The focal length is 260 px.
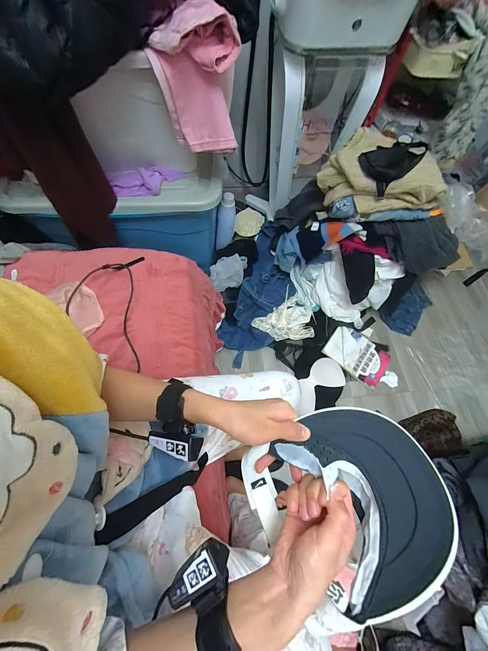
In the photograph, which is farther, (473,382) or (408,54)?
(473,382)

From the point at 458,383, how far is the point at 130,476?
124.9cm

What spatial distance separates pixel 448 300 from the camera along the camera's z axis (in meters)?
1.179

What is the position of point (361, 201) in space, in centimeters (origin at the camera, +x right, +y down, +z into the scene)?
(35.6, -37.4, 77.3)

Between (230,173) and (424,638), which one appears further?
(230,173)

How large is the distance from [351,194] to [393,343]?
2.209 feet

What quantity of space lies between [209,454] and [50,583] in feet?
1.178

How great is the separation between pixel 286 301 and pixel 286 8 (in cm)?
82.2

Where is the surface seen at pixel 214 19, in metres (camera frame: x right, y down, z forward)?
(-0.062, -0.638, 0.535)

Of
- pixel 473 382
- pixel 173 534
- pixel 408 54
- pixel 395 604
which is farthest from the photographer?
pixel 473 382

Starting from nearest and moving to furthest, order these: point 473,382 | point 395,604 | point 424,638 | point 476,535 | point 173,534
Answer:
1. point 395,604
2. point 173,534
3. point 476,535
4. point 424,638
5. point 473,382

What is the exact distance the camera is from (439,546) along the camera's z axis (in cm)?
22.4

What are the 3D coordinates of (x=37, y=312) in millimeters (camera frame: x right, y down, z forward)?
(-185, -12, 229)

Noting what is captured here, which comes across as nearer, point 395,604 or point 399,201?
point 395,604

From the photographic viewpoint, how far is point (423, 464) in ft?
0.854

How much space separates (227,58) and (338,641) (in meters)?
1.503

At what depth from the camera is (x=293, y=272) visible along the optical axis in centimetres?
110.4

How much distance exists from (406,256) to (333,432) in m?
0.786

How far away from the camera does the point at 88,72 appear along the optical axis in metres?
0.491

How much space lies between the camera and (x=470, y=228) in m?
1.016

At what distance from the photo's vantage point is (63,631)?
0.160 m

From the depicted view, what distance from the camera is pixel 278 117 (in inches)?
36.85

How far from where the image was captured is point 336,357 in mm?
1046
